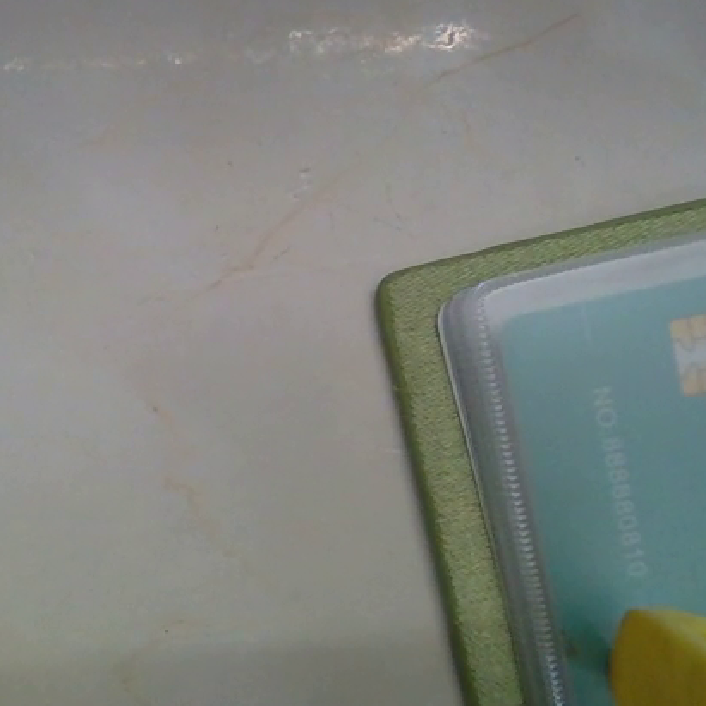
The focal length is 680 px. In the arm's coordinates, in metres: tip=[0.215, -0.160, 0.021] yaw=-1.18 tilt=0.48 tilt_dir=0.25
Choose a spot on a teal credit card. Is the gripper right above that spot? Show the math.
Teal credit card: at (657, 395)
Going straight down, the gripper lands at: (266, 631)
Offset right in the image ≈ 0.055 m
Offset up in the image ≈ 0.035 m
Image right, in the arm's axes = (cos(yaw), sin(yaw)) = (cos(-1.18), sin(-1.18)) = (0.381, -0.925)
Image up, in the arm's axes = (-sin(yaw), cos(yaw)) = (0.925, 0.381)
Move = offset right × image right + offset up × image up = 0.055 × (0.381, -0.925) + 0.035 × (0.925, 0.381) = (0.053, -0.038) m
New position = tip + move = (0.215, -0.160) + (0.053, -0.038) = (0.268, -0.198) m
Distance to move = √(0.053² + (-0.038)²) = 0.065 m
Lined up (within 0.02 m)? 0.065 ≥ 0.02, so no
